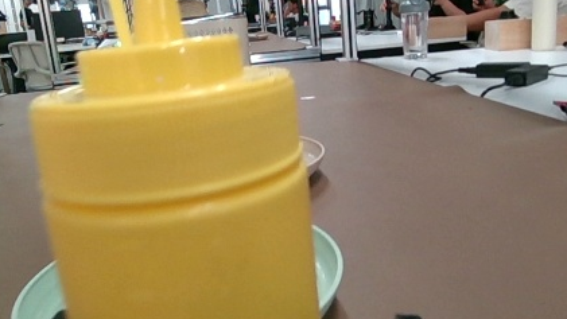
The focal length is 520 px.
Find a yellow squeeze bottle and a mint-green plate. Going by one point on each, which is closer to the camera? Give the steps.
Yellow squeeze bottle: at (175, 190), depth ≈ 9.4 cm
Mint-green plate: at (38, 304), depth ≈ 31.4 cm
Comparison: 9.4 < 31.4
Closer: yellow squeeze bottle
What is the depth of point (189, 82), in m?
0.097
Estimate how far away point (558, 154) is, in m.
0.574
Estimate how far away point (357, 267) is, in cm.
36.7
